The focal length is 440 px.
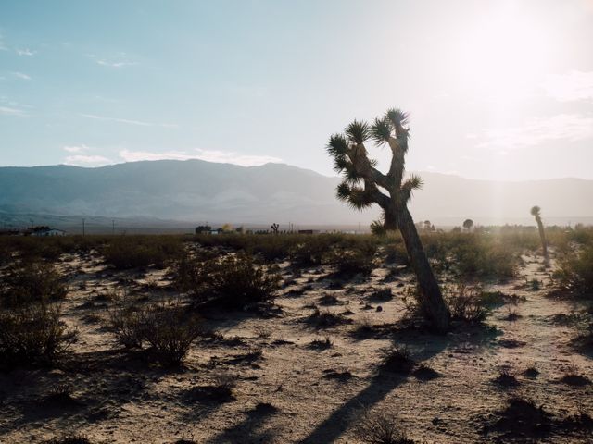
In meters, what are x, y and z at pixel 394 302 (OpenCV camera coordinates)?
(2.40, 1.97, 10.89)

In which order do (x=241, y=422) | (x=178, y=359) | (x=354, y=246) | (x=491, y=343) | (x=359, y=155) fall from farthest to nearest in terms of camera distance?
(x=354, y=246) > (x=359, y=155) > (x=491, y=343) > (x=178, y=359) > (x=241, y=422)

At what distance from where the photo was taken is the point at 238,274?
9.99 m

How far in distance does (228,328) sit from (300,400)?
3.32 m

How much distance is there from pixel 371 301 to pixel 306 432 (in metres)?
6.79

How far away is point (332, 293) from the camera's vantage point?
11805mm

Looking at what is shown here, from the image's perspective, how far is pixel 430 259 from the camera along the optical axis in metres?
18.9

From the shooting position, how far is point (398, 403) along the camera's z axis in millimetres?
5121

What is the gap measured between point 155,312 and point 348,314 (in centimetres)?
402

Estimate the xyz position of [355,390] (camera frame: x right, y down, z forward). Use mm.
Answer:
(735, 2112, 5543)

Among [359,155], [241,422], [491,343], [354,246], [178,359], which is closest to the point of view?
[241,422]

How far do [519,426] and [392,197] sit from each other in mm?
4835

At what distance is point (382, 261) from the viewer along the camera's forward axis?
18.2 meters

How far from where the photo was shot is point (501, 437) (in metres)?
4.34

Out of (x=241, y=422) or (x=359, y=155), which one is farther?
(x=359, y=155)

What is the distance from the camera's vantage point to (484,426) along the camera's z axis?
4.56m

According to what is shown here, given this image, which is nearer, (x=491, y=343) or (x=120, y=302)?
(x=491, y=343)

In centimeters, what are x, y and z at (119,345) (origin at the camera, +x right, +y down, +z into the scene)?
(-272, 191, 684)

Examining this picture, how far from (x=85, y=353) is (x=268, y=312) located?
4076 mm

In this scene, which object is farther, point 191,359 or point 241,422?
point 191,359

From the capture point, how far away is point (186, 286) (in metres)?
10.3

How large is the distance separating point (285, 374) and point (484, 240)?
71.7 ft

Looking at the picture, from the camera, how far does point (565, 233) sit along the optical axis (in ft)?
93.1
